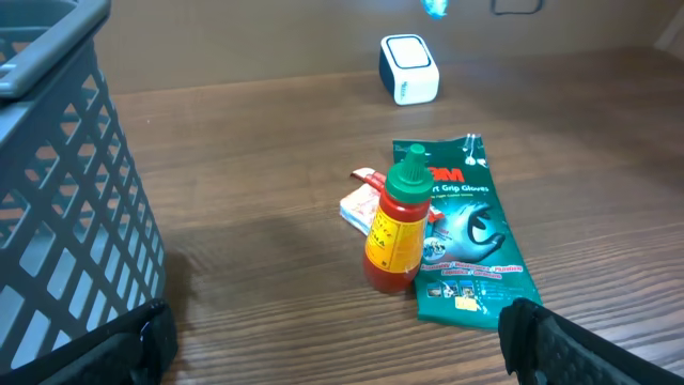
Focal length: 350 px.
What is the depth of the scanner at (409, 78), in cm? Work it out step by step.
Real span ~ 13.8 cm
Endpoints: (409, 34), (409, 104)
Span in the image = 104 - 34 = 70 px
Depth = focal length * real span / span in the image = 350 * 13.8 / 70 = 69.0 cm
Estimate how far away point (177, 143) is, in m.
0.565
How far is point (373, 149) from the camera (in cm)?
56.4
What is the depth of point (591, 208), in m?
0.482
